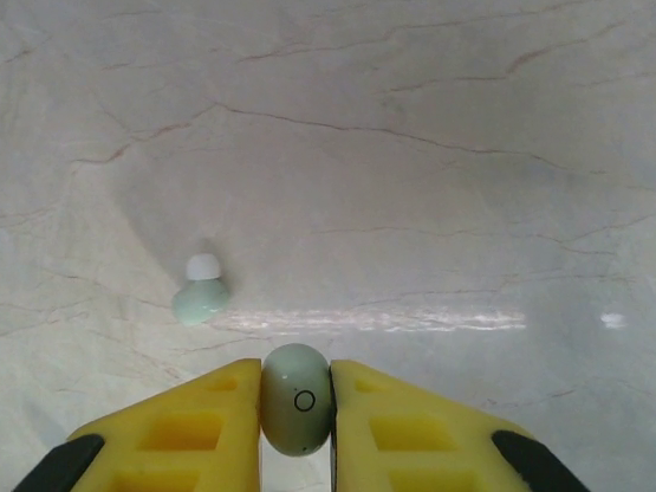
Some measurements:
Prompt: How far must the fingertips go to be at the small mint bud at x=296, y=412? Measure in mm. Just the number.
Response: 8

